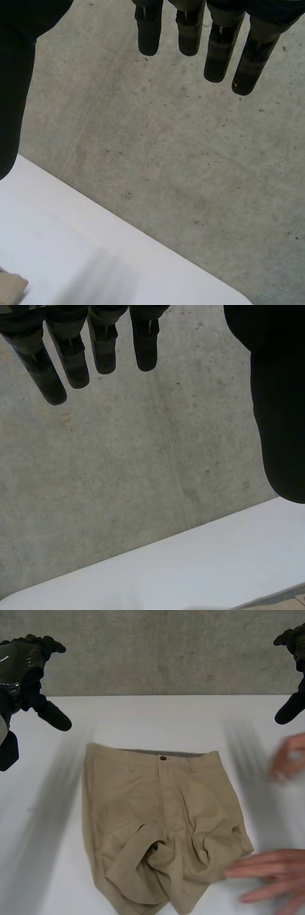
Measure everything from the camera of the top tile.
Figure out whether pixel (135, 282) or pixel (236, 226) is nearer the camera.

Pixel (135, 282)

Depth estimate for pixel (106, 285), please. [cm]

45.6 cm

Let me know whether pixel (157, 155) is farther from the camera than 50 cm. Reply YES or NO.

YES

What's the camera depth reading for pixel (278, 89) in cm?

62.8 cm

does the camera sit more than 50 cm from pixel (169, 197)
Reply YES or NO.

YES

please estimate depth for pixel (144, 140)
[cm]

69.6 cm

